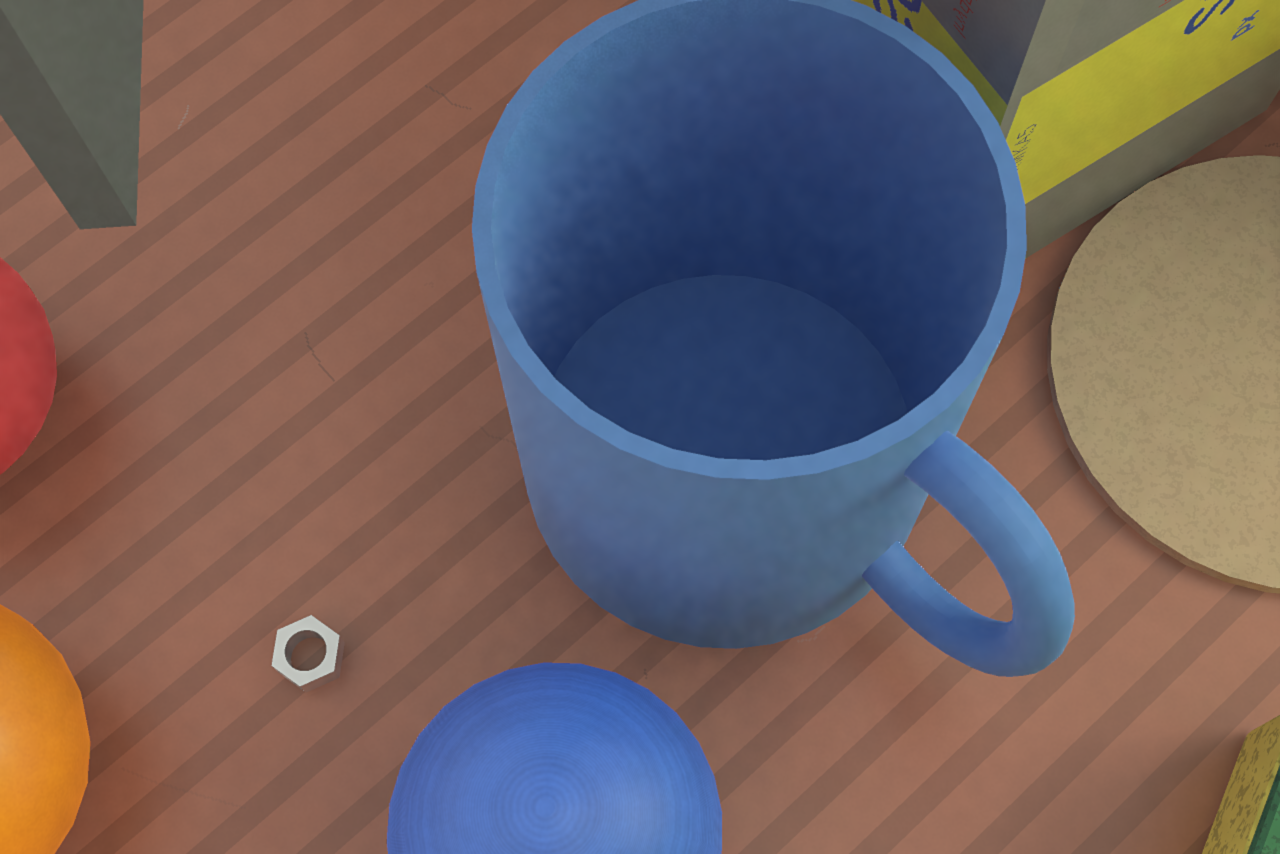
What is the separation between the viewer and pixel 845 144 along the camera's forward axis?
0.321m

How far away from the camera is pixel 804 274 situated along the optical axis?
0.378 m

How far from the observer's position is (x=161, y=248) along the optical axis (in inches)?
15.59

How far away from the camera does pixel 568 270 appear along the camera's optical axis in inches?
13.73

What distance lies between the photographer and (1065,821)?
1.149 feet

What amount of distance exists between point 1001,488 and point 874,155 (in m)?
0.076

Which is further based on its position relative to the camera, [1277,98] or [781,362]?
[1277,98]

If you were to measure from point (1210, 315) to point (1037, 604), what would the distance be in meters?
0.132

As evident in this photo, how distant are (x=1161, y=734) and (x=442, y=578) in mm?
151

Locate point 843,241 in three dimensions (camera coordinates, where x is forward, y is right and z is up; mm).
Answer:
(355, 41, 38)

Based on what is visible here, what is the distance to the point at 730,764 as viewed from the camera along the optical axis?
355mm

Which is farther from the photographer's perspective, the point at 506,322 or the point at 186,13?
the point at 186,13

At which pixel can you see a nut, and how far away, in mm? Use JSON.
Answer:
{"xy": [296, 636], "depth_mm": 360}

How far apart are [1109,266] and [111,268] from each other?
0.732 feet

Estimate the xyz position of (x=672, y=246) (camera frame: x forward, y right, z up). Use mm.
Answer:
(371, 7, 38)

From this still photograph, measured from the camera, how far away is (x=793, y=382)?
0.379m

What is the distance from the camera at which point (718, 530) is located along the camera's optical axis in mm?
284

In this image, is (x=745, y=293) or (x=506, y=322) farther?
(x=745, y=293)
